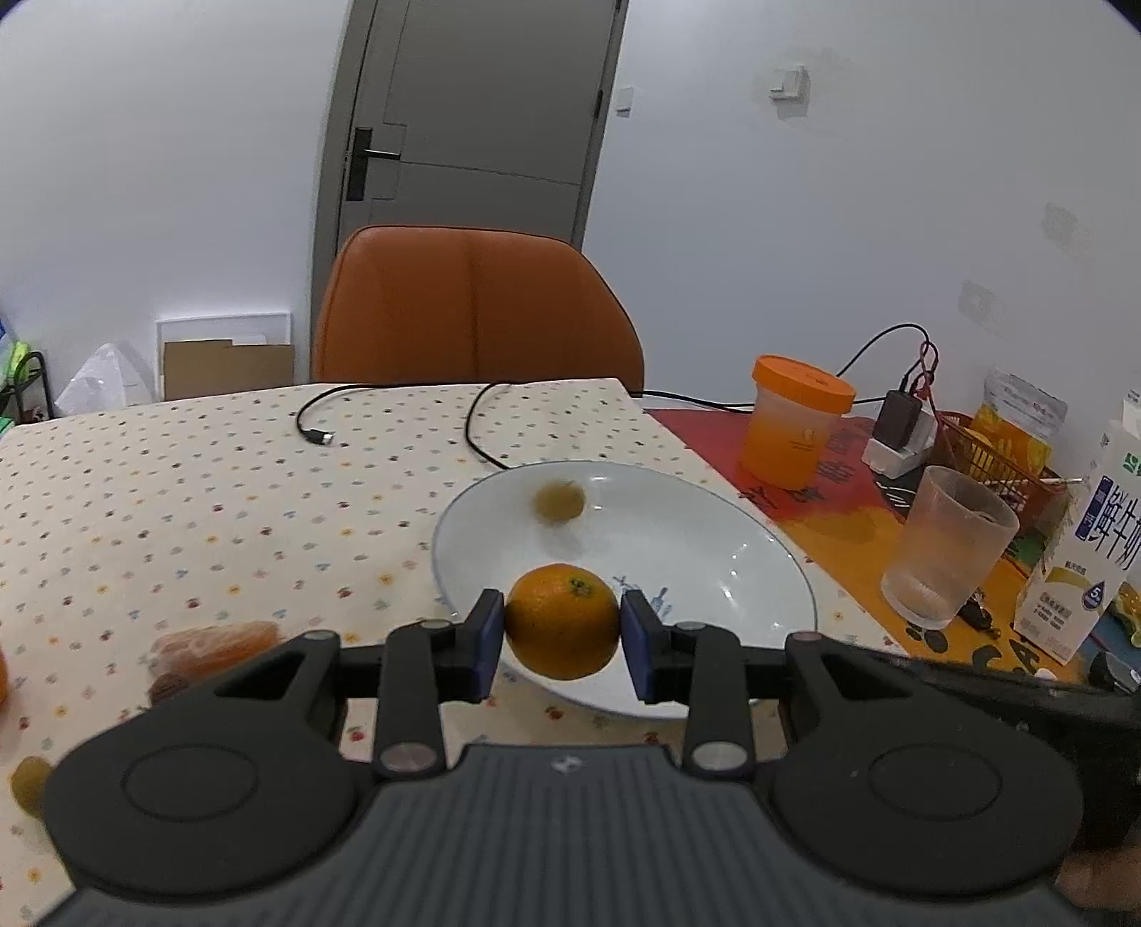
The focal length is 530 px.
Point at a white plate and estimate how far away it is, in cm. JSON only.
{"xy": [721, 550], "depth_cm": 32.9}
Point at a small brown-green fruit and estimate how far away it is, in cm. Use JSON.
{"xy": [560, 500], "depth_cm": 33.2}
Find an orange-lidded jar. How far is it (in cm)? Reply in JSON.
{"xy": [796, 432], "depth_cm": 45.0}
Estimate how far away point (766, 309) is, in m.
1.038
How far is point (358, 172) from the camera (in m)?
1.301
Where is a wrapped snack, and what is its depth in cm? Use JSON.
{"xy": [215, 642], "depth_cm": 18.8}
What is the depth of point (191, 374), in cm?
130.3
